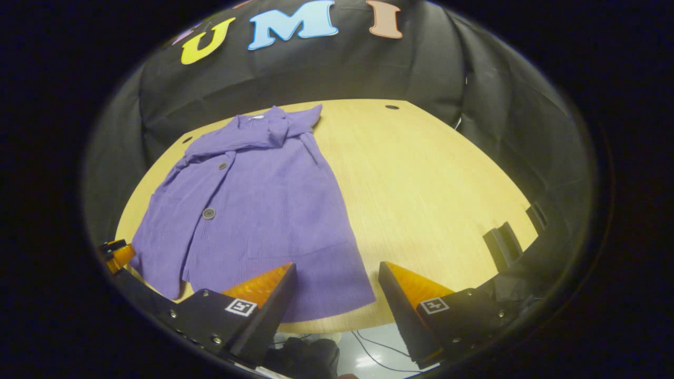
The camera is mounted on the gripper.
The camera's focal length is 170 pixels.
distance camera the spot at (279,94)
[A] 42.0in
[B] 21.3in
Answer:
B
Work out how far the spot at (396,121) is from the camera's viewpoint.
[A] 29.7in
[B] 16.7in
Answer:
B
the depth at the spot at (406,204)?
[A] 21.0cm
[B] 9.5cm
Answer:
A
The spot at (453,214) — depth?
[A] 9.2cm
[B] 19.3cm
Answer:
B
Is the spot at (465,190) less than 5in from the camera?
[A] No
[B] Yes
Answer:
A
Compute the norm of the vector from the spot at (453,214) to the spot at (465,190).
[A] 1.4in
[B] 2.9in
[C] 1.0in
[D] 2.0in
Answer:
B
